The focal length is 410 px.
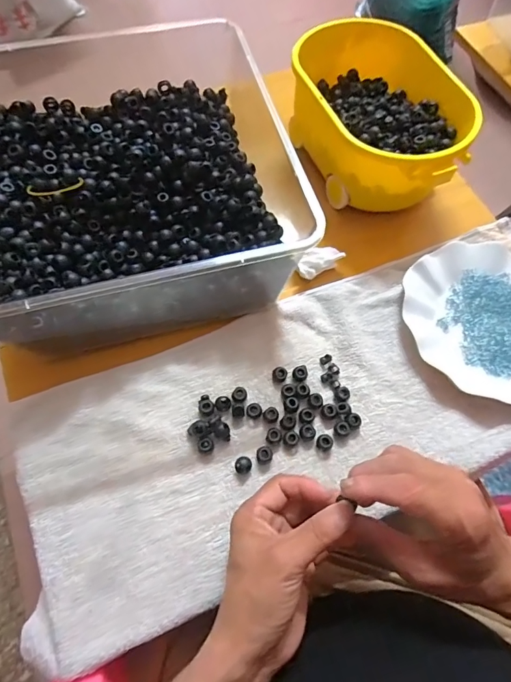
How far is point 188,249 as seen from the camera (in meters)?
0.416

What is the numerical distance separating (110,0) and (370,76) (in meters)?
1.648

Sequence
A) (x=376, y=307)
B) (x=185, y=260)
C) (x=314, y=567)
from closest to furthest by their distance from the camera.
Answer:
(x=314, y=567), (x=185, y=260), (x=376, y=307)

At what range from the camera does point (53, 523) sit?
350mm

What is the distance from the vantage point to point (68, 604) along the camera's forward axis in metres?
0.328

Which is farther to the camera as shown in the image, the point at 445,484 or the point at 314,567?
the point at 314,567

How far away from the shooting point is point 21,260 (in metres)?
0.371

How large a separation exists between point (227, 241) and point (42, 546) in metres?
0.317

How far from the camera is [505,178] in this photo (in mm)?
1320

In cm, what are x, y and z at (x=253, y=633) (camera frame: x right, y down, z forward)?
(-0.2, 19.0, 26.4)

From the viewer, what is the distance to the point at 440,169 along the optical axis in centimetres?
41.3

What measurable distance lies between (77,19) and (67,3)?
6.2cm

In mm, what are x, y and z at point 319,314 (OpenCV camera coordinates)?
(69, -29, 441)

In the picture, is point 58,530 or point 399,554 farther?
point 58,530

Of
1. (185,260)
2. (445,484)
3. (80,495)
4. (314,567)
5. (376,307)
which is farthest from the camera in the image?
(376,307)

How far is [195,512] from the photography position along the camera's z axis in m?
0.361

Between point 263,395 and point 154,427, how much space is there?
110 millimetres

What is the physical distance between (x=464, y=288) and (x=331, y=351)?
17.2 centimetres

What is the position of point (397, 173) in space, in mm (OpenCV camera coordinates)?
(149, -175, 424)

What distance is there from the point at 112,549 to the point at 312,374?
24.0 cm

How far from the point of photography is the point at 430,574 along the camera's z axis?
10.55 inches

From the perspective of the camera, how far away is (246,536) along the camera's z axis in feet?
0.987

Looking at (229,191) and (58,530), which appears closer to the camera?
(58,530)
